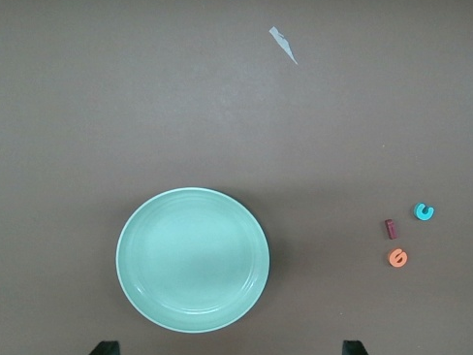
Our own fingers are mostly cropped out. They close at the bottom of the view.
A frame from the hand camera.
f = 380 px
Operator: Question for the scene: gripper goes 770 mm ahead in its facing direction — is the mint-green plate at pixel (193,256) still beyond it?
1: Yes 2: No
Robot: 2
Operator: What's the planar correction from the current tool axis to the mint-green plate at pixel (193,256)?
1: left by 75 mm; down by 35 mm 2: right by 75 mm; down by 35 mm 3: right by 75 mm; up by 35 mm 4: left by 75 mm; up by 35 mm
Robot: 1
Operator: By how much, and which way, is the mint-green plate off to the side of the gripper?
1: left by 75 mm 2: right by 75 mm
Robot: 1
